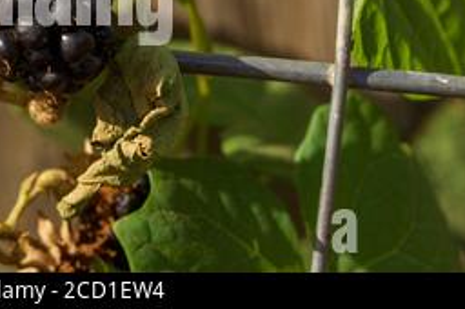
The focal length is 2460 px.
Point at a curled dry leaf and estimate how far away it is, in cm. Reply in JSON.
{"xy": [131, 120], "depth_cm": 34.6}
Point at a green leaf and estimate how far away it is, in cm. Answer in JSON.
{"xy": [207, 222], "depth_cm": 39.6}
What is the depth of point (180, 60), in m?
0.347
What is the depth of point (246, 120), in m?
0.449
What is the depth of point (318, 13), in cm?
47.4
